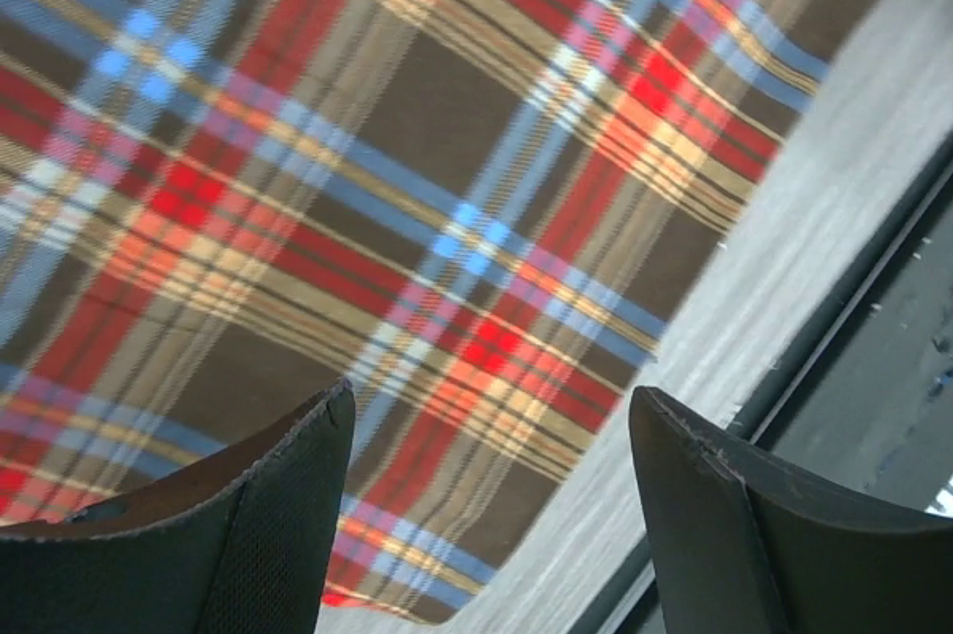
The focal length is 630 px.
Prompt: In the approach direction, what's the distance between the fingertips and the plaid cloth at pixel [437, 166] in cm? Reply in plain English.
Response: Around 9.4 cm forward.

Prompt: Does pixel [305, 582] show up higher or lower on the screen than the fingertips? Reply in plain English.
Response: In the picture, pixel [305, 582] appears lower than the fingertips.

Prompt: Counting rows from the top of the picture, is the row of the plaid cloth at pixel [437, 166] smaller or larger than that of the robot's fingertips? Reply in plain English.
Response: The row number is smaller for the plaid cloth at pixel [437, 166].

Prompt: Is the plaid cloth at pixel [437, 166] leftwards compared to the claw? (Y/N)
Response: Y

